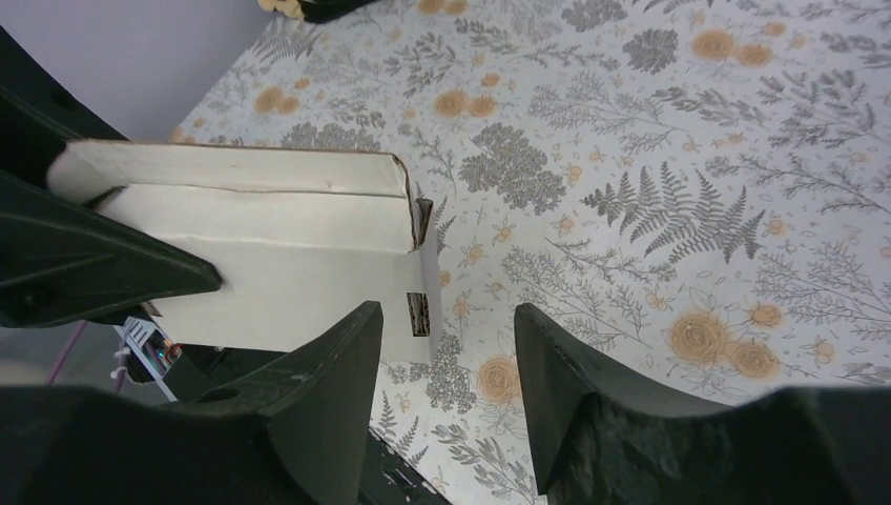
[INFO] jaw tip to the white cardboard paper box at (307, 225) distance: 5.9 cm
